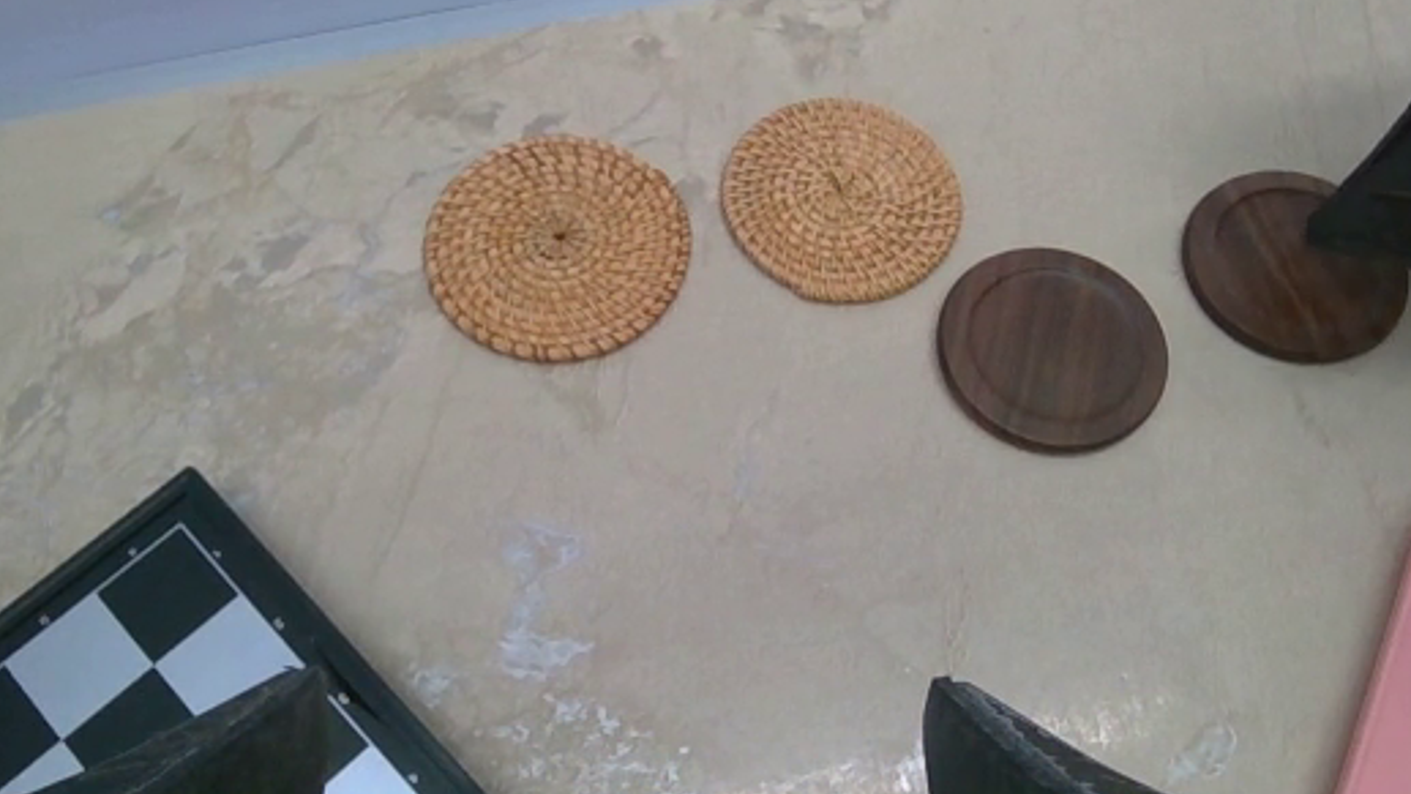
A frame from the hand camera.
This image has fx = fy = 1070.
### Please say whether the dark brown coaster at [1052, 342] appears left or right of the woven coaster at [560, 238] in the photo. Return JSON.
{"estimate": "right"}

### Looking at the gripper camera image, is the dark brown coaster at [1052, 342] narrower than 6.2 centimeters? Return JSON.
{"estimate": false}

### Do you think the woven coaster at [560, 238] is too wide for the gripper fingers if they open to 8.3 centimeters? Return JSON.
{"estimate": true}

